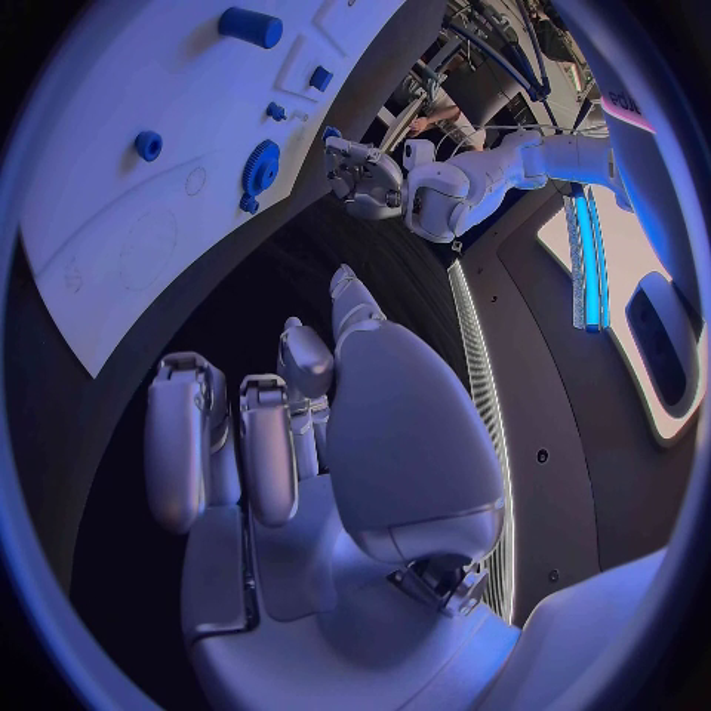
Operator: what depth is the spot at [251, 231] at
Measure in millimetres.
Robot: 331 millimetres
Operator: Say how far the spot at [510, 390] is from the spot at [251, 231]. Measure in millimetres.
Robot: 1722 millimetres
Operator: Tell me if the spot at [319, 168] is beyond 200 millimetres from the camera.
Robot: yep
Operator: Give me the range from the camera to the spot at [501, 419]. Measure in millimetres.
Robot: 1197 millimetres
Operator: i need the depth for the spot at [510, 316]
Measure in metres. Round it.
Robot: 1.44 metres
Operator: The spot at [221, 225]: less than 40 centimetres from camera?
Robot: yep
